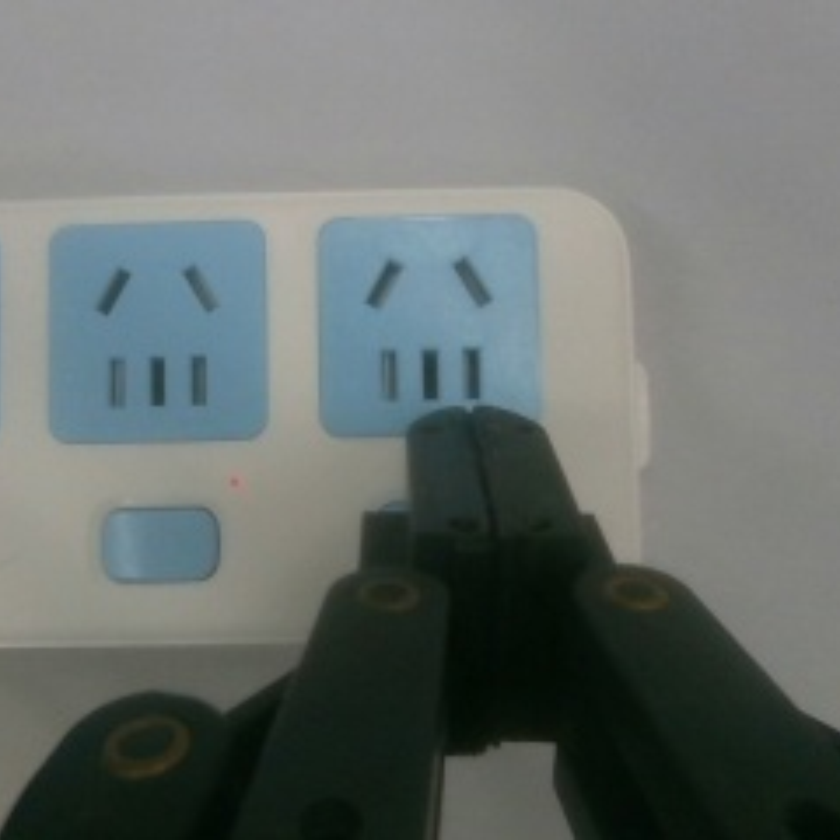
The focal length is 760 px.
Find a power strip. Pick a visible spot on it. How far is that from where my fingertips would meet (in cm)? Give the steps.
Where the fingertips would meet: at (461, 464), depth ≈ 11.2 cm
Power strip: at (40, 411), depth ≈ 11.7 cm
Forward = object depth - fingertip depth = 11.7 - 11.2 = 0.5 cm
Right of the fingertips ≈ -6.5 cm
Down from the fingertips ≈ -0.8 cm
Distance = sqrt(forward^2 + right^2 + down^2) = sqrt(0.5^2 + (-6.5)^2 + (-0.8)^2) = 6.6 cm
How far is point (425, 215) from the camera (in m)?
0.119
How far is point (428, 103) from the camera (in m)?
0.150
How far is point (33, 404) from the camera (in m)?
0.117
